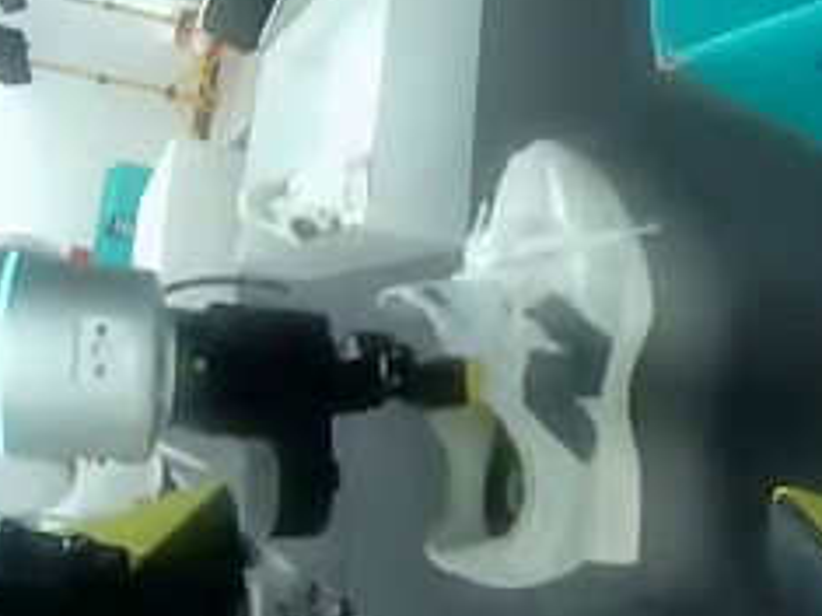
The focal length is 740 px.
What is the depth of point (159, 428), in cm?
30.5
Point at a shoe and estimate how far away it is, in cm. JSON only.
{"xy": [547, 309], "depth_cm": 44.1}
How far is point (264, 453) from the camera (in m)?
0.341
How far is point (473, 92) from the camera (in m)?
0.658
